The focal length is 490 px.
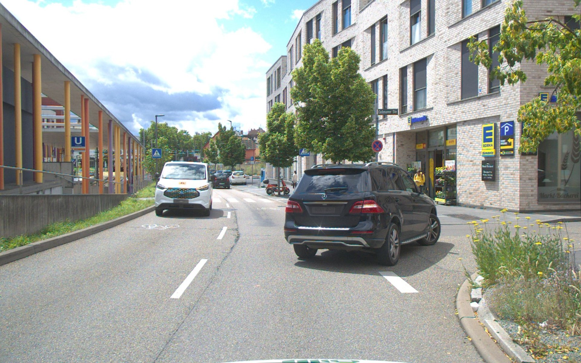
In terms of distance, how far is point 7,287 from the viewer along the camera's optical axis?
6.40 metres

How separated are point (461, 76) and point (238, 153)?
39301mm

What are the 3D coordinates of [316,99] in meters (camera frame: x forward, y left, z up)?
(20.59, -0.91, 3.20)

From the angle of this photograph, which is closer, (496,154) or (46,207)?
(46,207)

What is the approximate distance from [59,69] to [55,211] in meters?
14.4

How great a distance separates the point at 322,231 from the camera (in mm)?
8104

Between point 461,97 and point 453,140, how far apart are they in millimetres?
2193

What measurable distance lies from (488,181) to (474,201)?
1.25 m

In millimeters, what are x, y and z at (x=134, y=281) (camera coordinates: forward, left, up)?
(7112, 2345, -1428)

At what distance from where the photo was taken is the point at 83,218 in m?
14.1

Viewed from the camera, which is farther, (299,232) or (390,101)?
(390,101)

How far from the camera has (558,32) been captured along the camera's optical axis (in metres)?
3.99

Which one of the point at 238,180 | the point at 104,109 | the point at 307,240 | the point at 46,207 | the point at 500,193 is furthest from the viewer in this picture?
the point at 238,180

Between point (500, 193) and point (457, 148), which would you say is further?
point (457, 148)

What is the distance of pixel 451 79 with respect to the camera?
22.5 meters

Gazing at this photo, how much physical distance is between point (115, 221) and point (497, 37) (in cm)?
1200

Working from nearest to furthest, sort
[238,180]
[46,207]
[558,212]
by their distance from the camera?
[46,207] → [558,212] → [238,180]

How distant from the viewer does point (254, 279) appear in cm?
746

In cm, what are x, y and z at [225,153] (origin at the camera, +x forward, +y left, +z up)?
(5899, 840, 294)

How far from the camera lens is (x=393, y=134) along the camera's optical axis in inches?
1126

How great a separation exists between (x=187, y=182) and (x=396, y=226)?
10655 mm

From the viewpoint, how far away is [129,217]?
15368 millimetres

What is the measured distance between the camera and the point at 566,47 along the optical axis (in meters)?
4.26
